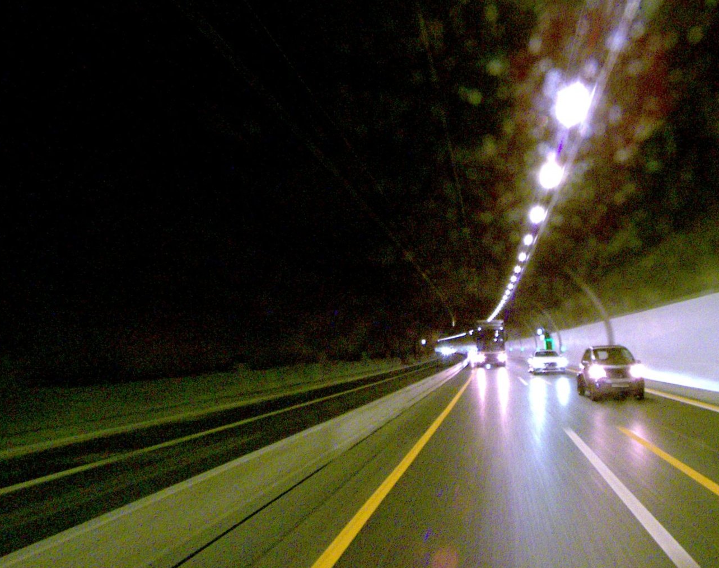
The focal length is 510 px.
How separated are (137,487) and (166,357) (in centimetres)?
1011

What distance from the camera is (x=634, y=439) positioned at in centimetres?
743

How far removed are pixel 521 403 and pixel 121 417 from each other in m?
10.4

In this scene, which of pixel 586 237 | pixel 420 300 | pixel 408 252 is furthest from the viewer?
pixel 420 300

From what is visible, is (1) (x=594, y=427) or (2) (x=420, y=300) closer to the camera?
(1) (x=594, y=427)

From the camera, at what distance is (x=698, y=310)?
14.6 metres

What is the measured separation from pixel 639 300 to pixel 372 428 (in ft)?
53.2

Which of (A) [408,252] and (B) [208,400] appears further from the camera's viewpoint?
(A) [408,252]

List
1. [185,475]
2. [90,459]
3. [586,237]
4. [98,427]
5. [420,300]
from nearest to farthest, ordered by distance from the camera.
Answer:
[185,475] → [90,459] → [98,427] → [586,237] → [420,300]

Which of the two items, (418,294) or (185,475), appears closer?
(185,475)

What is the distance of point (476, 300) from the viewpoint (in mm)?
64945

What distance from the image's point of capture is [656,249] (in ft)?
51.6

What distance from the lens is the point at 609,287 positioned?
23.7 metres

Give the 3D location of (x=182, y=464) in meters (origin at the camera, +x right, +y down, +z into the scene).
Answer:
(-2.66, 2.89, 8.81)

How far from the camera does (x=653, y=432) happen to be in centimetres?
784

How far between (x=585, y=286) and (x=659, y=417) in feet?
64.9

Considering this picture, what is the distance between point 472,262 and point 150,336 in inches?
1025

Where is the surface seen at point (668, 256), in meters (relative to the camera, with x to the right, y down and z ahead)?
(10.18, -1.08, 15.15)

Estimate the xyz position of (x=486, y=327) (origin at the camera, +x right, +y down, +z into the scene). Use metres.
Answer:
(11.08, 3.59, 42.56)

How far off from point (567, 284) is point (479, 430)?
24.3 metres

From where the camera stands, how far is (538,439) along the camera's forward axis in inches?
324

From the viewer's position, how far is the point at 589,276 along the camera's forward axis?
25.4m

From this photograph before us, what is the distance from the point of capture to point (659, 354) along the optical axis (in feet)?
61.6
